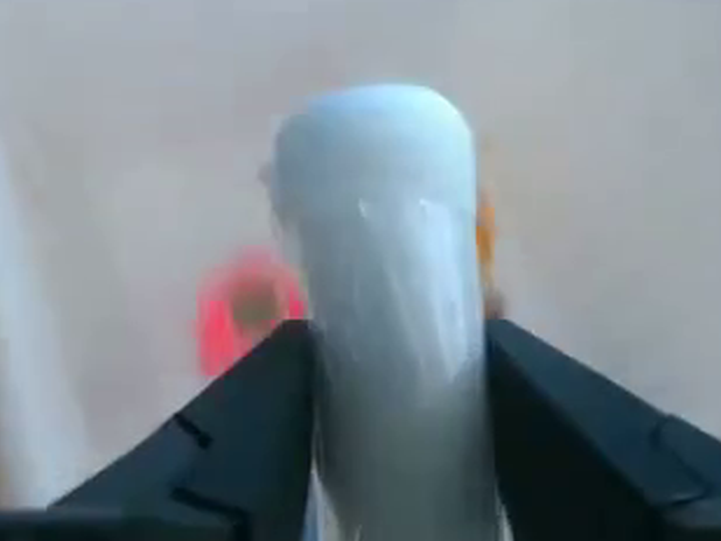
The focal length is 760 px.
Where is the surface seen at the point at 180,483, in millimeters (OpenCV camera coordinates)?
(-15, 17, 62)

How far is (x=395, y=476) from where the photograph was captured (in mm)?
93

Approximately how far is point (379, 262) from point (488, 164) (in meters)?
0.381

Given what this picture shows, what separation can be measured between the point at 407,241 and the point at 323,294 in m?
0.013

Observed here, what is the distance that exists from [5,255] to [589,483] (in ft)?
1.247

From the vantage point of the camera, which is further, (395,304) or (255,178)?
(255,178)

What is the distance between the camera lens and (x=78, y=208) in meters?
0.407

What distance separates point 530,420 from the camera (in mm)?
85

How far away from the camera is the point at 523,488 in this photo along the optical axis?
0.293 feet

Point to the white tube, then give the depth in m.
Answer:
(381,257), 0.095 m

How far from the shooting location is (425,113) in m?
0.101

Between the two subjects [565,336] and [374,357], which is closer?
[374,357]

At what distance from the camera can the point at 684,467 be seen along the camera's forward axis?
0.066 m

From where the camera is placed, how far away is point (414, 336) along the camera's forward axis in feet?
0.305

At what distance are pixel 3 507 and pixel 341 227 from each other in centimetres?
32.2

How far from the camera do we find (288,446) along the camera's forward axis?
79 mm

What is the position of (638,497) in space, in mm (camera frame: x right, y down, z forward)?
(23, 19, 63)

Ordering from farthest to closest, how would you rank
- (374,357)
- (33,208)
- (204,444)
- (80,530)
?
(33,208)
(374,357)
(204,444)
(80,530)
